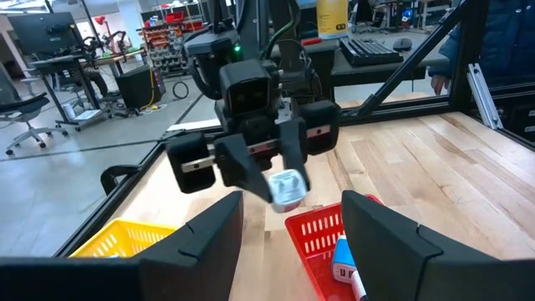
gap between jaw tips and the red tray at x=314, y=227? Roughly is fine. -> ~21 cm.
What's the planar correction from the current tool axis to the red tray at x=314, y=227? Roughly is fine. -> Right: 4 cm / down: 13 cm.
